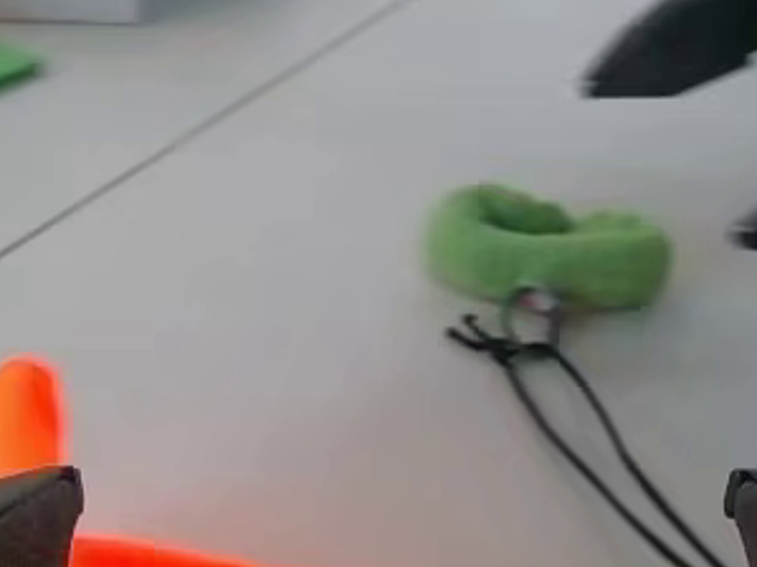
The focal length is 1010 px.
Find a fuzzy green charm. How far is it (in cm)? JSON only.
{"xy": [500, 239], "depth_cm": 30.8}
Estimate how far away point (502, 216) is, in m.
0.326
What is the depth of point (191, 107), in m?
0.428
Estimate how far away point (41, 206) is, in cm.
36.4
